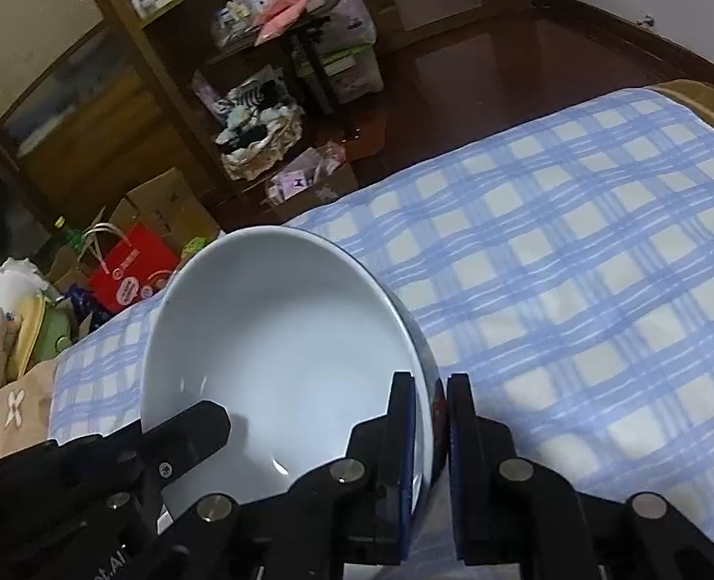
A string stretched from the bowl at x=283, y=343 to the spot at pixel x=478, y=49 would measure 1.763 m.
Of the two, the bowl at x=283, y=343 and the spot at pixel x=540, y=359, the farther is the spot at pixel x=540, y=359.
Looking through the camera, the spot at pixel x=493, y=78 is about 1.344 m away.
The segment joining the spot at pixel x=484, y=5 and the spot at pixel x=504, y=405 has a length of 1.995 m.
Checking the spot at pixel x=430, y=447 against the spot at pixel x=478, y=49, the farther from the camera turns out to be the spot at pixel x=478, y=49.
